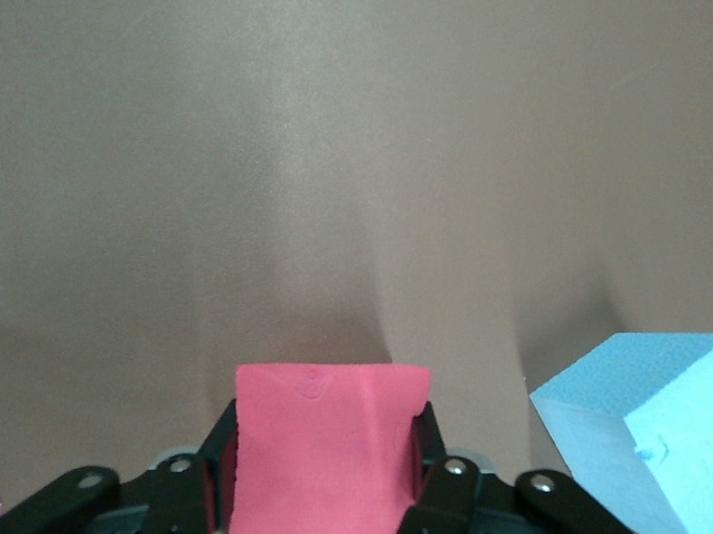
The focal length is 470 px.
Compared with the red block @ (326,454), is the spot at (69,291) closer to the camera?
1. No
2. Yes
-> 1
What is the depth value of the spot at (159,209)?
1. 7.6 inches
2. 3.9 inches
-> 1
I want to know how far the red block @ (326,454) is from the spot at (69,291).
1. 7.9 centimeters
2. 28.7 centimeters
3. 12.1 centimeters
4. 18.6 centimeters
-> 3
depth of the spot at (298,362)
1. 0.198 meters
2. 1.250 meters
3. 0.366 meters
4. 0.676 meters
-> 1
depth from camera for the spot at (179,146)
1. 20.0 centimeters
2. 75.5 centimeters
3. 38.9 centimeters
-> 1
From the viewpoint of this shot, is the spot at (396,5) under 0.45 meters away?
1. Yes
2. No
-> 1
